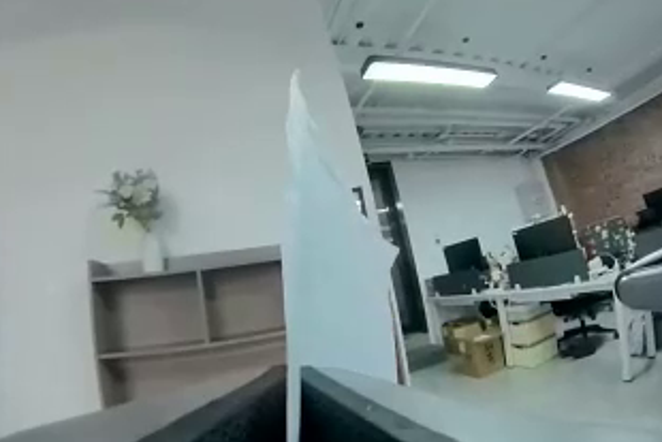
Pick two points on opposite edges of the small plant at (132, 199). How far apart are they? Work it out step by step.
True size ≈ 15.6 cm
Opposite edges: (106, 202), (159, 198)
Size in pixels = √((159 - 106)² + (202 - 198)²) = 53 px
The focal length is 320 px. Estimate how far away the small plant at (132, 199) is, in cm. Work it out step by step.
Depth = focal length · true size / size in pixels = 320 · 15.6 / 53 = 94.2 cm
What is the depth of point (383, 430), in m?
0.07
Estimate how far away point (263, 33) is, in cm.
138.0
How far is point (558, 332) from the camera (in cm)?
298.1
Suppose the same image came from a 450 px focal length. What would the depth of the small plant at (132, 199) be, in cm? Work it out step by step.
Depth = focal length · true size / size in pixels = 450 · 15.6 / 53 = 132.5 cm
